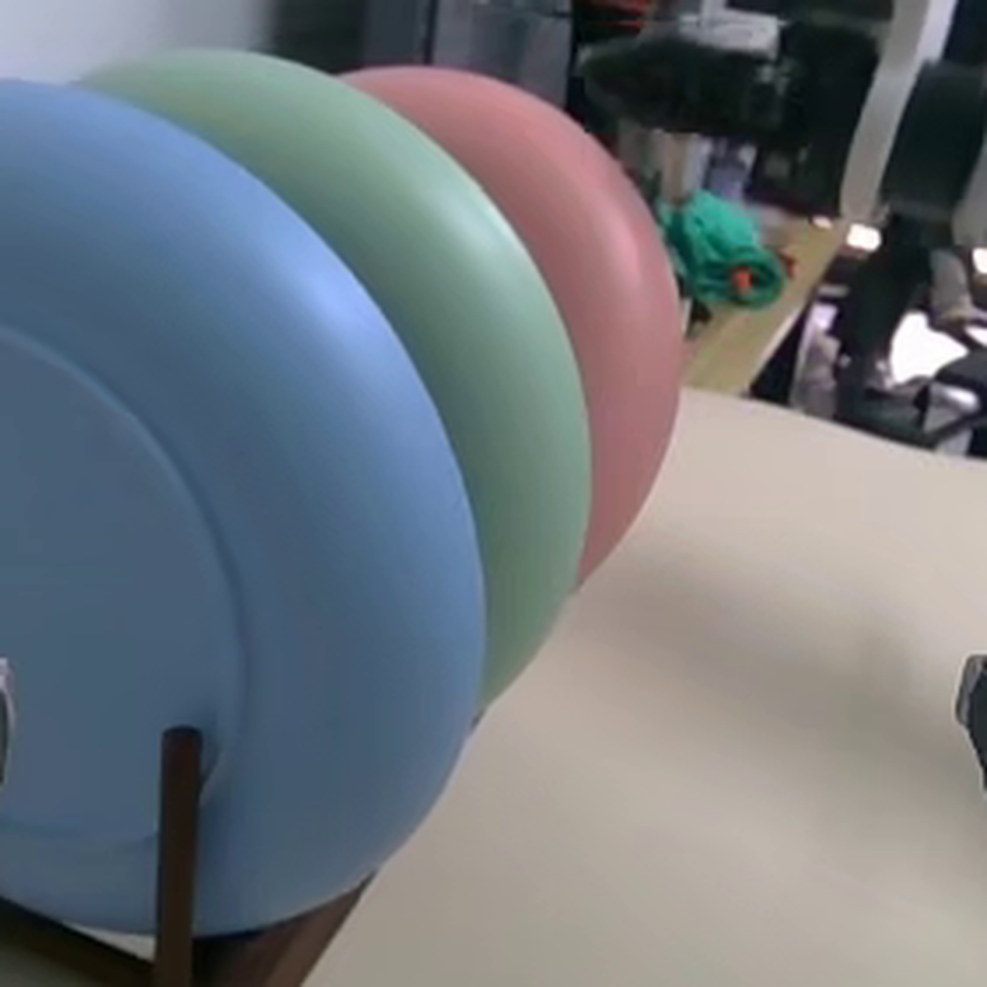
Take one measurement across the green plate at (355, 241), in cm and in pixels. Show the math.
True span ≈ 13.7 cm
Edges: (234, 55), (576, 580)
Span in the image = sqrt((576 - 234)^2 + (580 - 55)^2) = 627 px
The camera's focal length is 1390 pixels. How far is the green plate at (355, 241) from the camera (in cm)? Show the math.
Depth = focal length * true span / span in the image = 1390 * 13.7 / 627 = 30.4 cm
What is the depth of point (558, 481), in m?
0.300
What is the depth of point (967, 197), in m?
0.414
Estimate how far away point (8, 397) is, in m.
0.245
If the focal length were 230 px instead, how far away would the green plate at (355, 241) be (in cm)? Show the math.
Depth = focal length * true span / span in the image = 230 * 13.7 / 627 = 5.0 cm
